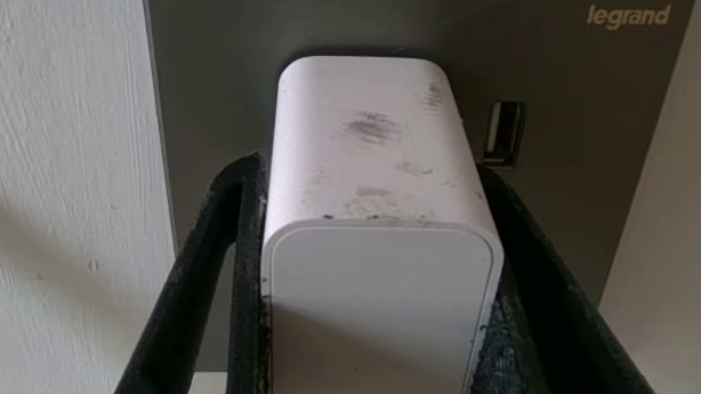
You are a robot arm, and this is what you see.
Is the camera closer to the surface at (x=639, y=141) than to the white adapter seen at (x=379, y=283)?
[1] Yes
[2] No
2
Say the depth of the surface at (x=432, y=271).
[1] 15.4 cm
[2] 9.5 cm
2
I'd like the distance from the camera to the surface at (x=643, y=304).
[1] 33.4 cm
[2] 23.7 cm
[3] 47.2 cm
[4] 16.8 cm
4
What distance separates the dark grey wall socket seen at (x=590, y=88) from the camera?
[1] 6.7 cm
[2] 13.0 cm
2
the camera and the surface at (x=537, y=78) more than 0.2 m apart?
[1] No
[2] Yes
1
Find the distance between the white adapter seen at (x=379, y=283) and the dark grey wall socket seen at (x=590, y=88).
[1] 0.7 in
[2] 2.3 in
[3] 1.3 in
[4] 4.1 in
2
